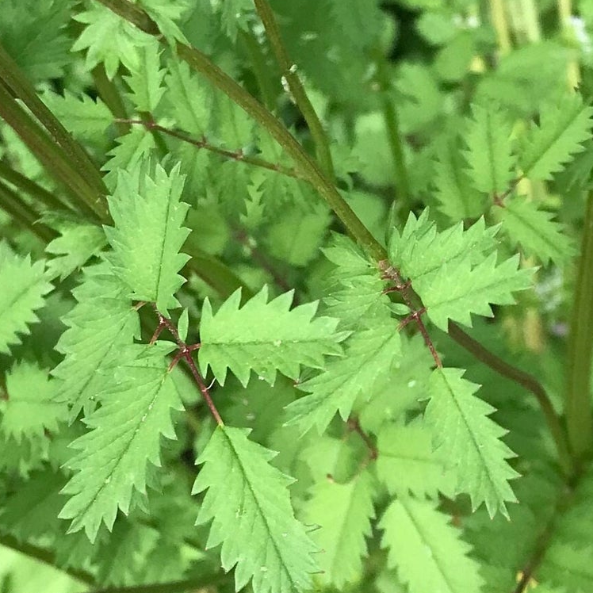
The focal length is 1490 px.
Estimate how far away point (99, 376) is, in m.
0.18
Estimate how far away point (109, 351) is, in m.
0.18
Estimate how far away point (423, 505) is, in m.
0.22
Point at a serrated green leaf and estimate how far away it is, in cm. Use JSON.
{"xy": [120, 440], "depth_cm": 17.3}
